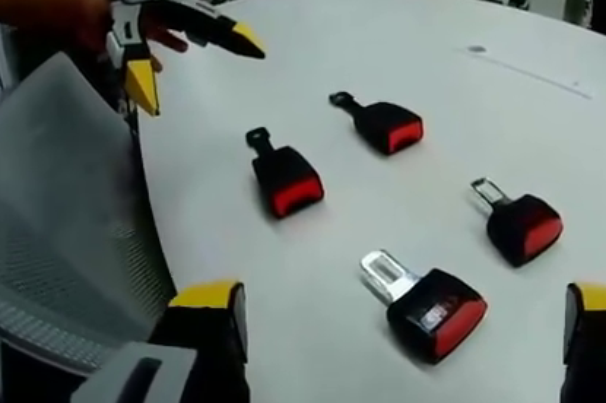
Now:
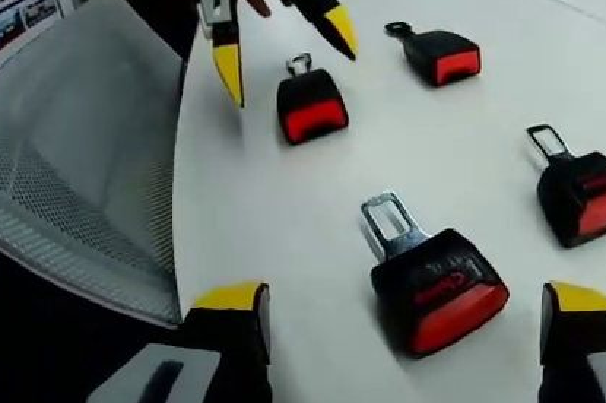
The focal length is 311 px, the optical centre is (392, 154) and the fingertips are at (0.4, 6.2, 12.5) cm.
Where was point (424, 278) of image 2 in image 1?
[427, 304]
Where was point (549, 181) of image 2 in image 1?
[495, 222]
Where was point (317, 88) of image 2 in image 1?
[291, 166]
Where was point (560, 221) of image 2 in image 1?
[508, 248]
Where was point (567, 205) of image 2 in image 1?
[513, 236]
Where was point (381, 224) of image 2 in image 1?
[378, 274]
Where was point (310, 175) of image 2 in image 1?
[303, 244]
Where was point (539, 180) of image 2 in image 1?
[487, 222]
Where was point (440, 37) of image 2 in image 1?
[385, 109]
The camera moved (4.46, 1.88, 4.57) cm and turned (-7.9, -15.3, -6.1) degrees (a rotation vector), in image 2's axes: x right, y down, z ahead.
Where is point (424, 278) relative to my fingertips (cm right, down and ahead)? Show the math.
In image 1: (427, 304)
Lens distortion: significant, but it mostly cancels in the depth
With the camera's turn undone = (427, 304) rotated by (7.9, 15.3, 6.1) degrees = (497, 268)
Disparity in x = 497 - 424 = 73 px
Pixels from centre = 497 - 392 = 105 px
Depth = (focal length * move right - pixels from centre * move ahead) / disparity = (311 * 4.46 - 105 * 4.57) / 73 = (1387.06 - 479.85) / 73 = 907.21 / 73 = 12.4 cm
Right of the camera: about 1.4 cm
Down from the camera: about 5.3 cm
From the fingertips = (right, down, depth) - fingertips = (1.4, 5.3, 12.4) - (0.4, 6.2, 12.5) = (1.0, -0.9, -0.1) cm
If I closed now, would that point be between the fingertips? yes
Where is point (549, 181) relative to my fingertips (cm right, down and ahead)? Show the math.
In image 1: (495, 222)
Lens distortion: too large to triangulate
Estimated depth: about 15.5 cm
Right of the camera: about 8.7 cm
Down from the camera: about 1.5 cm
From the fingertips = (right, down, depth) - fingertips = (8.7, 1.5, 15.5) - (0.4, 6.2, 12.5) = (8.3, -4.7, 3.0) cm
If I closed now, would that point be between the fingertips? no
